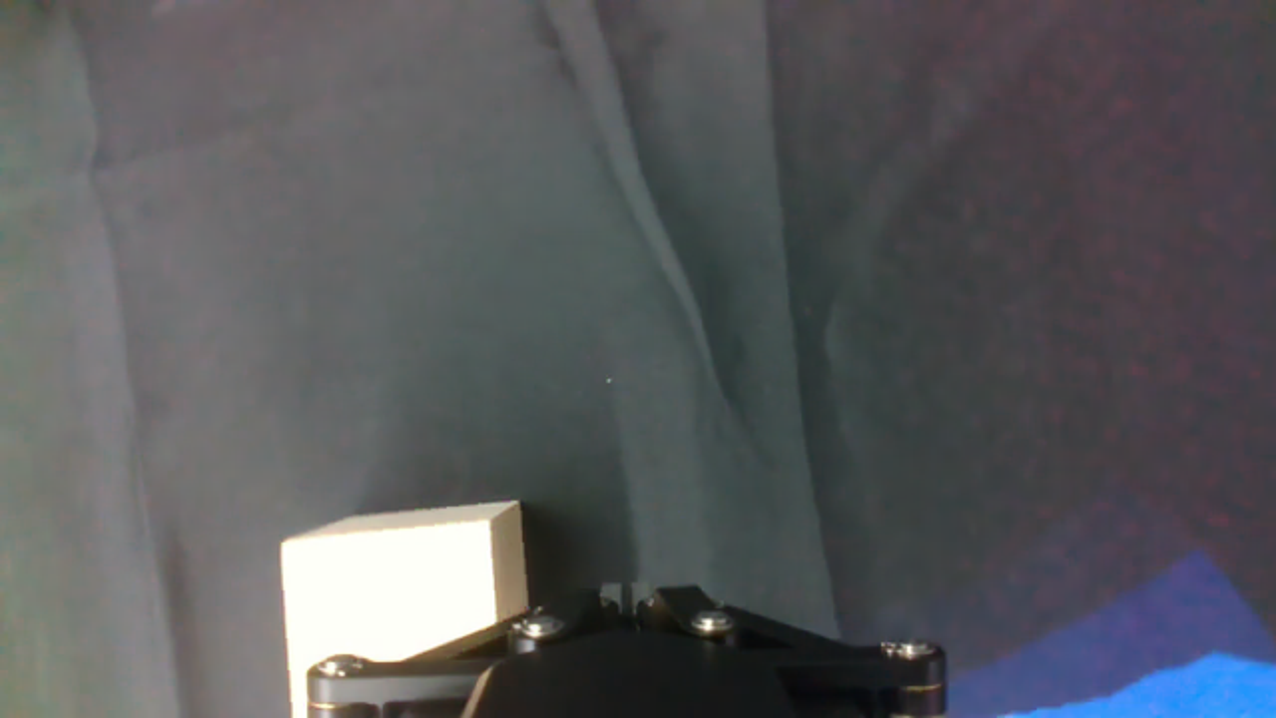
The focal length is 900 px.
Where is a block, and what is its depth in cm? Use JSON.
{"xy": [405, 577], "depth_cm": 25.5}
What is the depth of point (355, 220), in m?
0.32
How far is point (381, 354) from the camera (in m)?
0.32
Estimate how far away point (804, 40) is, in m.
0.32
